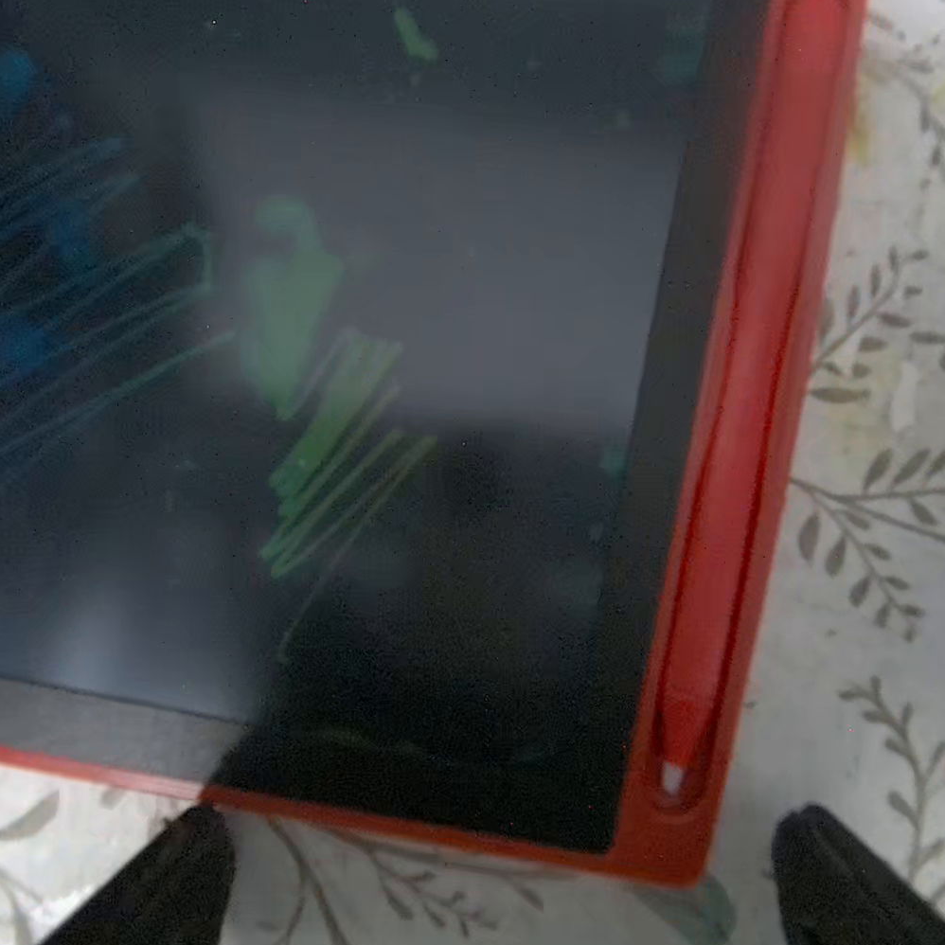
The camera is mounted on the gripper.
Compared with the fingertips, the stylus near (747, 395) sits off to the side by 0.035m right.
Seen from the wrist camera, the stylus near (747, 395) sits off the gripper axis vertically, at 0.055m up.
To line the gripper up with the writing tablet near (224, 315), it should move 0.043m left and 0.066m up.
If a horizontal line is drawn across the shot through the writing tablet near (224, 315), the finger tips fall below it.
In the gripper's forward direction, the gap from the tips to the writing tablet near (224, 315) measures 0.030m.
